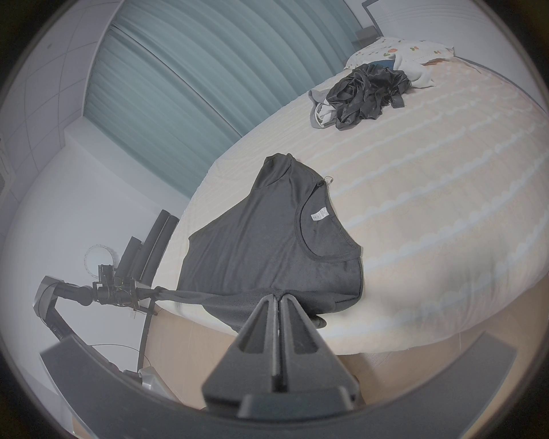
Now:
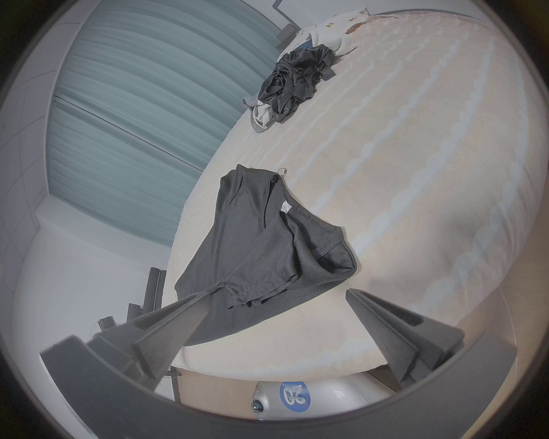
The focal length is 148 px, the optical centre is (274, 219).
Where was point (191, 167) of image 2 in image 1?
[232, 129]
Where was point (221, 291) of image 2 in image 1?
[240, 258]
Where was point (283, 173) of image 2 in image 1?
[329, 182]
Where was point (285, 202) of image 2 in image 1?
[324, 208]
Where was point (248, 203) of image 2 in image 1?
[289, 193]
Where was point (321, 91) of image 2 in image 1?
[386, 117]
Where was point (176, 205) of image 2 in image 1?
[205, 159]
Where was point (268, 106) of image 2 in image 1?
[333, 109]
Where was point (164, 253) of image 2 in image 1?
[179, 200]
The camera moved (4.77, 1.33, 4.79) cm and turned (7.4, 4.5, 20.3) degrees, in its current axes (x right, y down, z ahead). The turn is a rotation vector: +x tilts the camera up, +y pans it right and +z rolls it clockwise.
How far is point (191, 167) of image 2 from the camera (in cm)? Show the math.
Same point in image 1: (232, 129)
Lens distortion: too large to triangulate
Estimated depth ≈ 153.8 cm
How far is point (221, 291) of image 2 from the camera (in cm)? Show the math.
Same point in image 1: (240, 258)
Lens distortion: too large to triangulate
Estimated depth ≈ 27.1 cm
